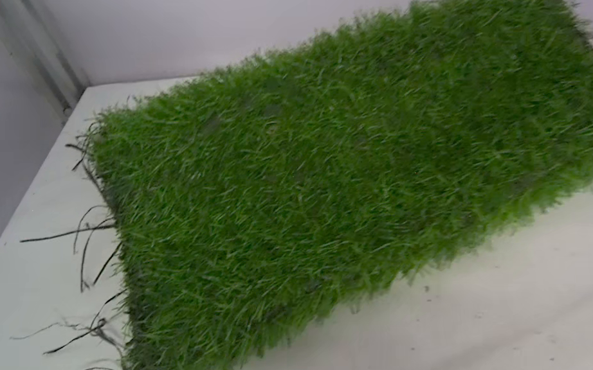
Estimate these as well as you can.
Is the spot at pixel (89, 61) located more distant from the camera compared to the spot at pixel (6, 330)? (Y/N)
Y
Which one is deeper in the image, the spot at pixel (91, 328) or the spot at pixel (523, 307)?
spot at pixel (91, 328)
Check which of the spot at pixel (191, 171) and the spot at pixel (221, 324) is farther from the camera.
spot at pixel (191, 171)
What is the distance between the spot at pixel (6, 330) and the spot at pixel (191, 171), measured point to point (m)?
0.147
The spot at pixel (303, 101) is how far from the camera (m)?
0.285
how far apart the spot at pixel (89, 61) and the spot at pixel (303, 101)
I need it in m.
0.309
